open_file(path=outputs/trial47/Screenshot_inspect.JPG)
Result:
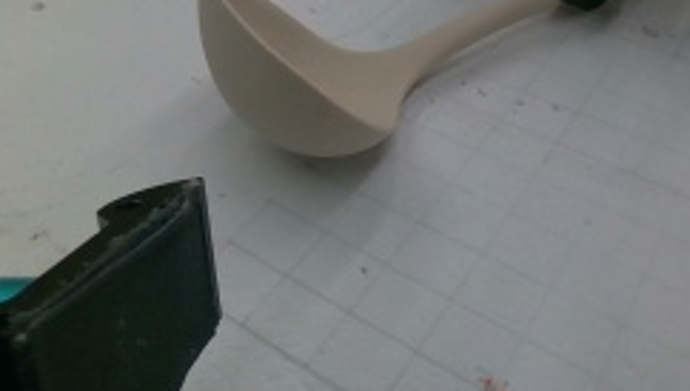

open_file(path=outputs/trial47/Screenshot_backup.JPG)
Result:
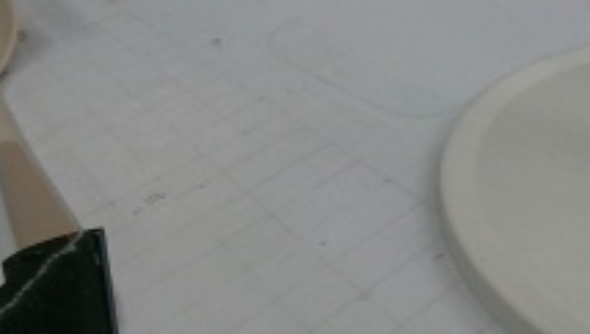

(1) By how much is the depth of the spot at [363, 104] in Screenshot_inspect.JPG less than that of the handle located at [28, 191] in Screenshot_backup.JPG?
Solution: 4.3 cm.
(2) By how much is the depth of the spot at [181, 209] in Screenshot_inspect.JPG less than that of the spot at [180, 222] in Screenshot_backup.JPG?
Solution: 16.4 cm.
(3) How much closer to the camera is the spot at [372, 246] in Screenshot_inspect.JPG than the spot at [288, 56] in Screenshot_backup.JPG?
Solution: 15.5 cm.
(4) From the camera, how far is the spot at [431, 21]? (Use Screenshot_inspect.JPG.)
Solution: 28.3 cm.
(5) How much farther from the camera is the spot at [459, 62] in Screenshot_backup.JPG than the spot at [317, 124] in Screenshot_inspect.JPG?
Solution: 12.0 cm.
